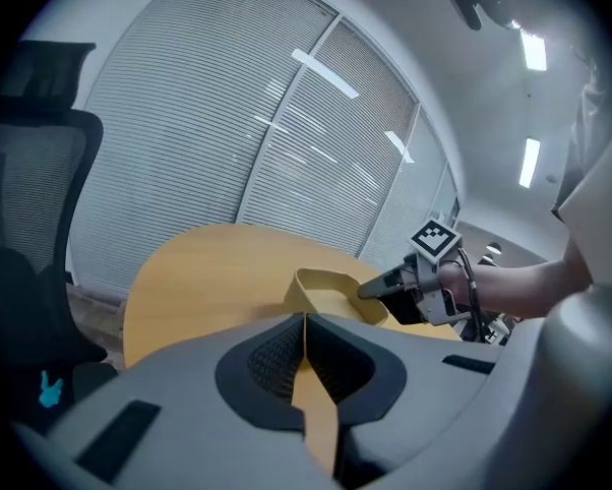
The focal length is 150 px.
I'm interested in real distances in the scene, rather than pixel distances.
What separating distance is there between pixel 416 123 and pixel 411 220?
127.5 cm

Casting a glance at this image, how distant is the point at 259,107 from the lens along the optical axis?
69.4 centimetres

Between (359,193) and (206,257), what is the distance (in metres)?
1.293

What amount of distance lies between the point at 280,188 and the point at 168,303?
0.908m

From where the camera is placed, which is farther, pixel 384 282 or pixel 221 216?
pixel 221 216

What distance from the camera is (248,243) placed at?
58.5 centimetres

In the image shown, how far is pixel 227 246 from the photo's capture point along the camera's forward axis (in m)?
0.481

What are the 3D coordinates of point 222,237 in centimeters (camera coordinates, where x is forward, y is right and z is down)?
(53.1, -31.3, -2.8)

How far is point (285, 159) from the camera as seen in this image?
2.952 feet

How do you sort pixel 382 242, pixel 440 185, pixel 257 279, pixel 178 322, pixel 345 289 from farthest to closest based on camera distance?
1. pixel 440 185
2. pixel 382 242
3. pixel 257 279
4. pixel 345 289
5. pixel 178 322

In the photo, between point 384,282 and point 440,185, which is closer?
point 384,282

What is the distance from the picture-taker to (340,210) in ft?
4.190

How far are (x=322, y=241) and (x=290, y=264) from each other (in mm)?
802

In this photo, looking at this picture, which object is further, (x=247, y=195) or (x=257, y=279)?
(x=247, y=195)

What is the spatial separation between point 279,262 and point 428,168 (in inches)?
97.63

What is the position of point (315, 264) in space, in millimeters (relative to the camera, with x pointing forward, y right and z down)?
(653, 42, 85)

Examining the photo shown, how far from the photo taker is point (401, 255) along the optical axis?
2181 mm

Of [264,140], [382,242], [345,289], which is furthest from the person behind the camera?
[382,242]

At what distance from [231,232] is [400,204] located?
1.844 meters

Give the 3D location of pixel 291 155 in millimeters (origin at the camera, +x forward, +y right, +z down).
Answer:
(907, -96, -585)

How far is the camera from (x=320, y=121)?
89.1 centimetres

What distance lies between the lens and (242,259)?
0.443m

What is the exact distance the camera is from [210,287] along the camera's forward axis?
276mm
